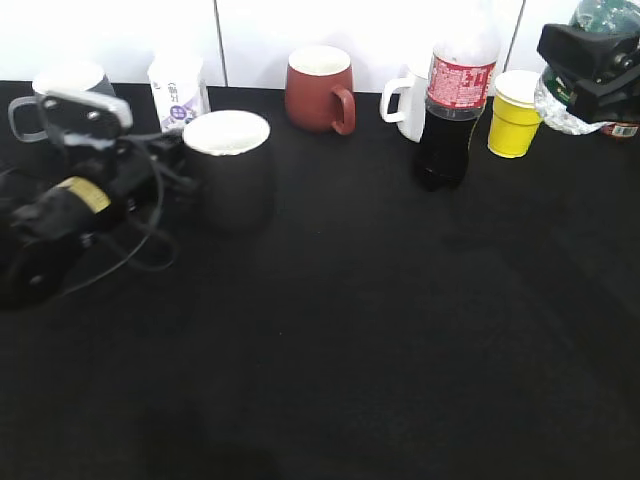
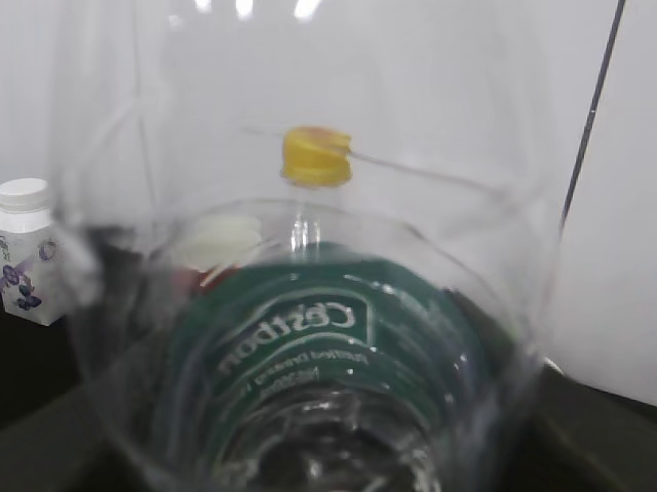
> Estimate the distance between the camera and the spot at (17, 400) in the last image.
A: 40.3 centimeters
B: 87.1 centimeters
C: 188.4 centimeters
A: 40.3 centimeters
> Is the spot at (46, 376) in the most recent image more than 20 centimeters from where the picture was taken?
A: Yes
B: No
A: Yes
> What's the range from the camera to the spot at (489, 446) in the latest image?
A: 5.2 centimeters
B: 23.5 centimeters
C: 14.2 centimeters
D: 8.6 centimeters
D: 8.6 centimeters
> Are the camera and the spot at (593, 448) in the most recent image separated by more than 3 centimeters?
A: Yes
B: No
A: Yes
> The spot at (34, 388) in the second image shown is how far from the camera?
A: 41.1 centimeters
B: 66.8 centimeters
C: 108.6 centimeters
A: 41.1 centimeters
